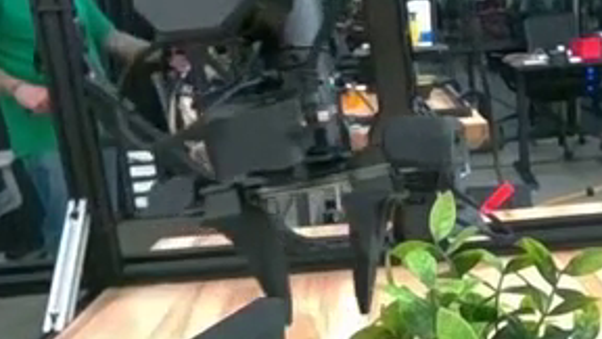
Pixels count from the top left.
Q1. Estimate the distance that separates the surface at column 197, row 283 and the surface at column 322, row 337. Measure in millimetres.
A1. 228 mm

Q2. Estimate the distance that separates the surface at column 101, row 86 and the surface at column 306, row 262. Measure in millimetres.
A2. 289 mm

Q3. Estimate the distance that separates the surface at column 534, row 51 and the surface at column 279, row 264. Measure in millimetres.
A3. 3977 mm

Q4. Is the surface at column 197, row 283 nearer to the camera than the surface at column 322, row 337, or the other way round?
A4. The surface at column 322, row 337

